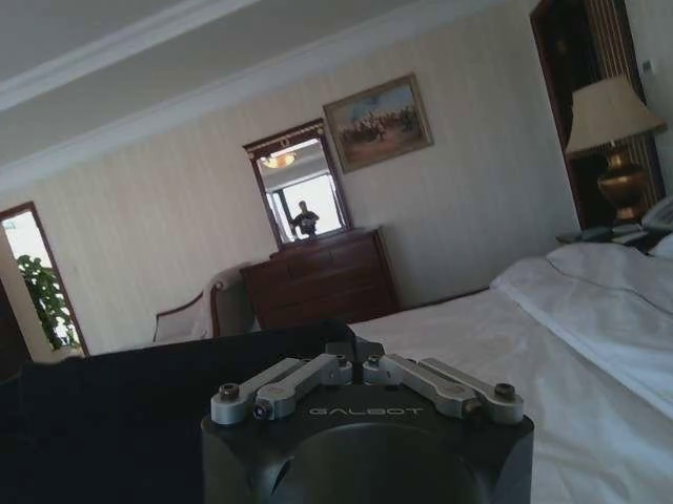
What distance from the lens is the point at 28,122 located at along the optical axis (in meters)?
3.205

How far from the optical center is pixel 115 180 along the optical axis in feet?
12.773

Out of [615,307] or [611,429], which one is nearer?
[611,429]

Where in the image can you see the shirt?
(126, 420)

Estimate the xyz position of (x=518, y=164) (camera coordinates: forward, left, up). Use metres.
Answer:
(3.309, -1.510, 0.729)

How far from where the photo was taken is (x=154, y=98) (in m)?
3.496

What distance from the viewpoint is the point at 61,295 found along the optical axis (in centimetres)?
441.1

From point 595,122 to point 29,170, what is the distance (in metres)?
4.719

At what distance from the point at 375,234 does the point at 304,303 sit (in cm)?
78.8

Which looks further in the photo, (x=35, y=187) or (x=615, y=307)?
(x=35, y=187)

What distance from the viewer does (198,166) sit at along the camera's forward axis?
12.290 ft

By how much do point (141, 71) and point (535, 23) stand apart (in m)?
2.905

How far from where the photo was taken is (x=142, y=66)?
2899 millimetres

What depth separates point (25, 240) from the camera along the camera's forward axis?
4364mm

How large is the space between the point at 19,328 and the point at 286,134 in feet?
11.913

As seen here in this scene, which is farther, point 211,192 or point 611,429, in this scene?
point 211,192

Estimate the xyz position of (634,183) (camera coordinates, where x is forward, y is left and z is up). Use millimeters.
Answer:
(1984, -1472, 347)

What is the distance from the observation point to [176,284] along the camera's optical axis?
12.966 ft
